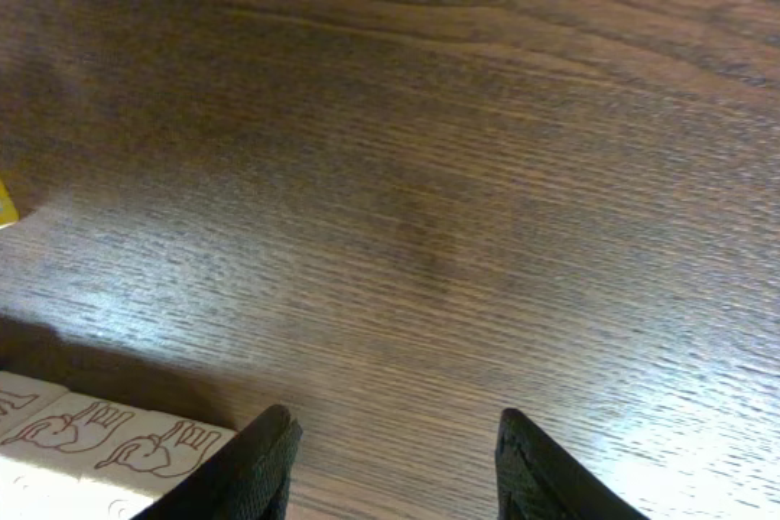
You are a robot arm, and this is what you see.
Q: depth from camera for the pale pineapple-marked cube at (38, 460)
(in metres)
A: Somewhere near 0.13 m.
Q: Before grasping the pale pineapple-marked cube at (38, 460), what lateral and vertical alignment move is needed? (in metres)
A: Slide 0.10 m to the left and 0.03 m down.
